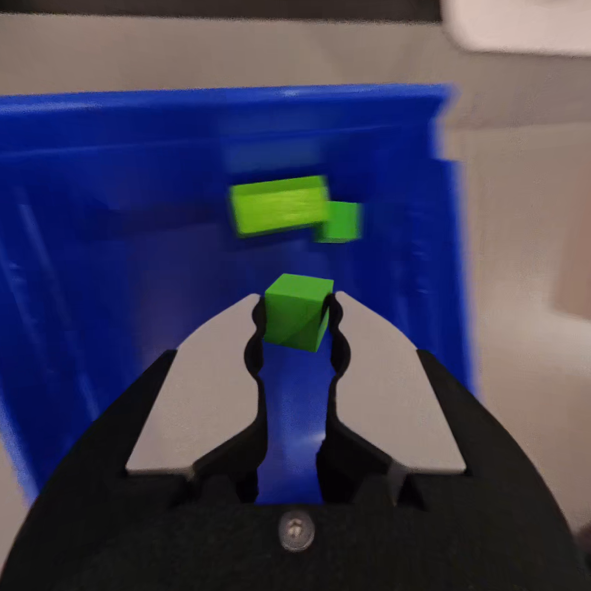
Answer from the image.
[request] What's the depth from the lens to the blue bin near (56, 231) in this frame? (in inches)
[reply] 6.6
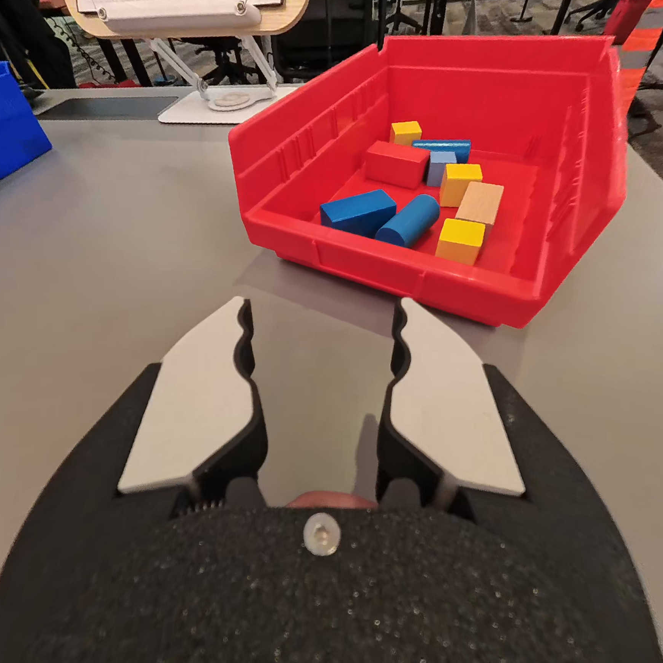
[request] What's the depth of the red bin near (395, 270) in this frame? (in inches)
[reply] 7.6
